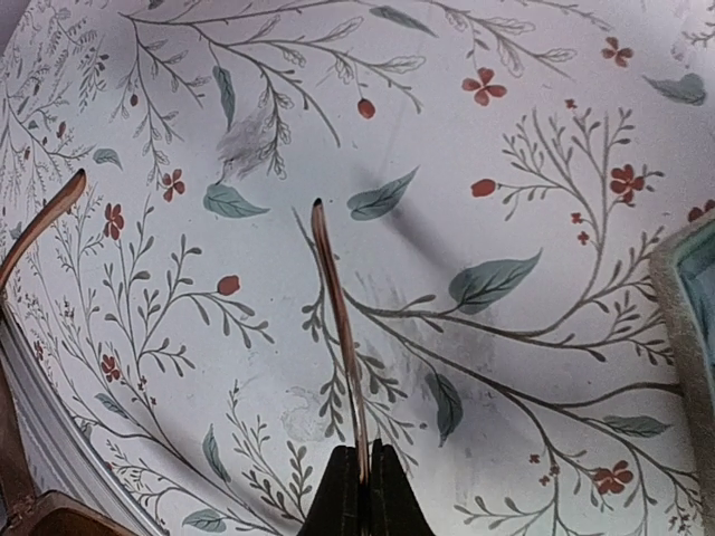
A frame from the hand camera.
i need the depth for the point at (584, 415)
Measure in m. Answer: 0.106 m
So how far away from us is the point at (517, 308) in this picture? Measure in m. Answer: 0.113 m
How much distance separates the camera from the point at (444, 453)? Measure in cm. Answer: 11.9 cm
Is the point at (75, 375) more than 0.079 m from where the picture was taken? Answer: yes
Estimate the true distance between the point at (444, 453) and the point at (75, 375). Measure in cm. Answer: 20.9 cm
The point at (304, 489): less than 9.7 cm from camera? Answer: no
